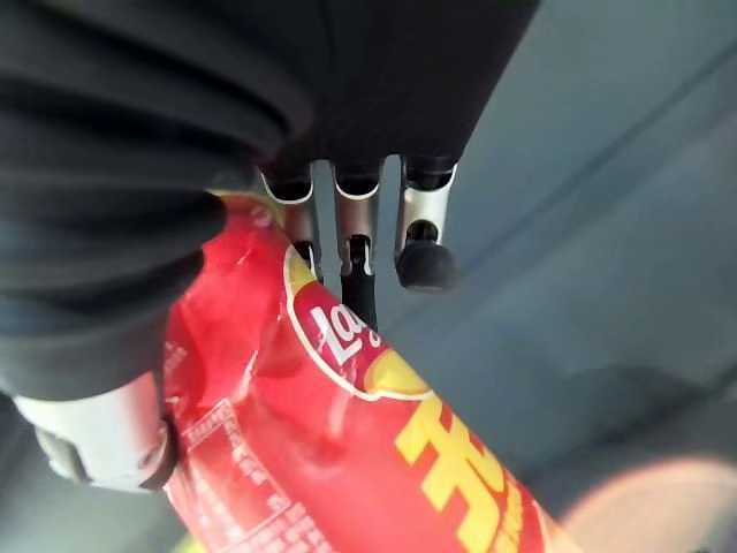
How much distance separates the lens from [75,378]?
0.201ft

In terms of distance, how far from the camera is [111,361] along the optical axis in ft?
0.203

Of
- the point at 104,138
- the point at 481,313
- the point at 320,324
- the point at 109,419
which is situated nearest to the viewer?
the point at 104,138

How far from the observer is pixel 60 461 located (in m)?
0.074

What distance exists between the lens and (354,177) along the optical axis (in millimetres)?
121

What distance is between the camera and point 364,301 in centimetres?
14.6

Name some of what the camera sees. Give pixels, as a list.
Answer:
- red can (335, 462)

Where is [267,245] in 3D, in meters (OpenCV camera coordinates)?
(-0.023, -0.014, 0.102)

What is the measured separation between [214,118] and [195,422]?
0.221 feet

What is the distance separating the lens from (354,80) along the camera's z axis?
2.81 inches

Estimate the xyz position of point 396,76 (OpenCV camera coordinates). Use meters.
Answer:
(0.009, -0.043, 0.072)

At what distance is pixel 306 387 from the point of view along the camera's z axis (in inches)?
3.40

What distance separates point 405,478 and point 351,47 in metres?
0.086

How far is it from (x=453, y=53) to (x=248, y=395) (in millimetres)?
83

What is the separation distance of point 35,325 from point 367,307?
0.107 m

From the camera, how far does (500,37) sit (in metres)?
0.063

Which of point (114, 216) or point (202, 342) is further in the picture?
point (202, 342)

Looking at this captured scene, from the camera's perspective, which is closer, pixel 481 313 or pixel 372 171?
pixel 372 171
